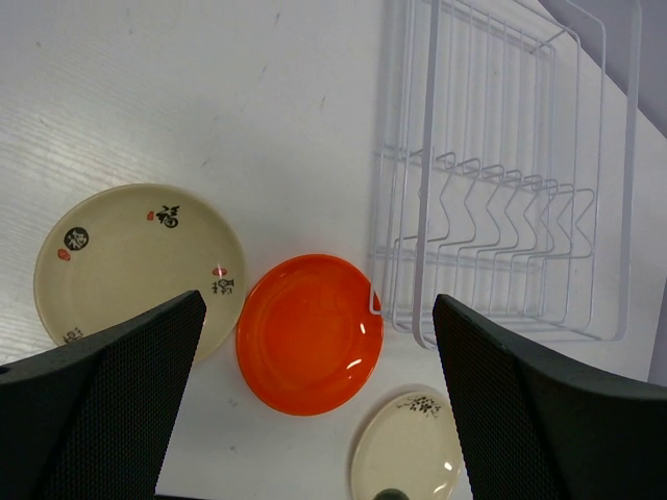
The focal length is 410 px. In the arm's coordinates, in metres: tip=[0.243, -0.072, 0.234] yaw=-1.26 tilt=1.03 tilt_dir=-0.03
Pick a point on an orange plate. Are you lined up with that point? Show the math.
Orange plate: pixel (309, 338)
Where the gripper would land if lowered straight down: (200, 285)
Error right in the picture ≈ 0.101 m
Error up in the picture ≈ -0.049 m
Picture right, in the arm's axes = (cos(yaw), sin(yaw)) = (cos(-1.26), sin(-1.26)) = (0.306, -0.952)
Picture up, in the arm's axes = (-sin(yaw), cos(yaw)) = (0.952, 0.306)
Move = error right × picture right + error up × picture up = 0.101 × (0.306, -0.952) + (-0.049) × (0.952, 0.306) = (-0.016, -0.111) m
Target = tip + move = (0.243, -0.072) + (-0.016, -0.111) = (0.227, -0.183) m
Length of the move = √((-0.016)² + (-0.111)²) = 0.112 m
Lined up (within 0.02 m)? 0.112 ≥ 0.02, so no
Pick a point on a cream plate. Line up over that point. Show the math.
Cream plate: pixel (136, 245)
Where the gripper would land if lowered straight down: (200, 285)
Error right in the picture ≈ -0.051 m
Error up in the picture ≈ 0.031 m
Picture right, in the arm's axes = (cos(yaw), sin(yaw)) = (cos(-1.26), sin(-1.26)) = (0.306, -0.952)
Picture up, in the arm's axes = (-sin(yaw), cos(yaw)) = (0.952, 0.306)
Move = error right × picture right + error up × picture up = -0.051 × (0.306, -0.952) + 0.031 × (0.952, 0.306) = (0.014, 0.058) m
Target = tip + move = (0.243, -0.072) + (0.014, 0.058) = (0.257, -0.014) m
Length of the move = √(0.014² + 0.058²) = 0.060 m
Lined up before moving (within 0.02 m)? 0.060 ≥ 0.02, so no
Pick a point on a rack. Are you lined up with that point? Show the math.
Rack: pixel (503, 197)
Where the gripper would land if lowered straight down: (200, 285)
Error right in the picture ≈ 0.364 m
Error up in the picture ≈ 0.111 m
Picture right, in the arm's axes = (cos(yaw), sin(yaw)) = (cos(-1.26), sin(-1.26)) = (0.306, -0.952)
Picture up, in the arm's axes = (-sin(yaw), cos(yaw)) = (0.952, 0.306)
Move = error right × picture right + error up × picture up = 0.364 × (0.306, -0.952) + 0.111 × (0.952, 0.306) = (0.217, -0.313) m
Target = tip + move = (0.243, -0.072) + (0.217, -0.313) = (0.460, -0.385) m
Length of the move = √(0.217² + (-0.313)²) = 0.381 m
Lined up (within 0.02 m)? 0.381 ≥ 0.02, so no
